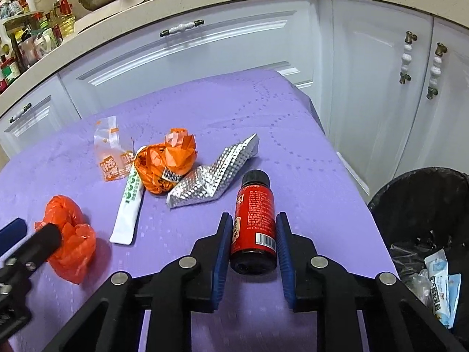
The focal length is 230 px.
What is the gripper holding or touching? Its black fingers are on either side of a small red bottle with a black cap, apparently gripping it.
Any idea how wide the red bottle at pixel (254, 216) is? about 2.2 centimeters
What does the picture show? A black gripper is positioned around a small bottle on a purple surface strewn with crumpled wrappers and other packaging, with white cabinets behind and a black bag-lined bin on the right.
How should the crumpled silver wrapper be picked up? Pinch it gently near its middle, since it is light and its crumpled shape can easily give way.
